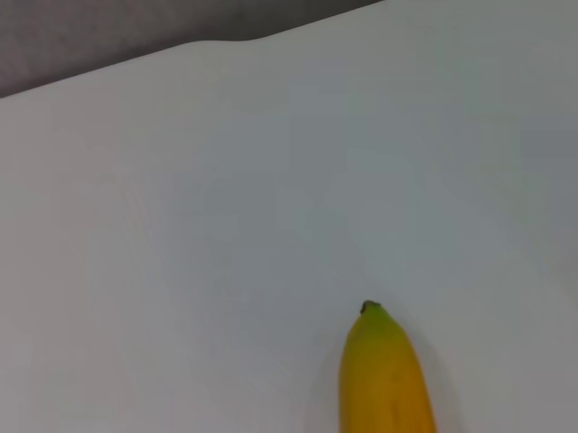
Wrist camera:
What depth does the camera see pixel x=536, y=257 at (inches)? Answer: 11.8 inches
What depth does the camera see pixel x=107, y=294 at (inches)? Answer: 12.3 inches
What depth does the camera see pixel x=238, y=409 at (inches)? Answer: 10.6 inches
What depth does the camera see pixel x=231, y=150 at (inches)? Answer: 14.4 inches
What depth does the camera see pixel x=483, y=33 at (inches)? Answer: 15.9 inches
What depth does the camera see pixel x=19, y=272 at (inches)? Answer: 12.8 inches
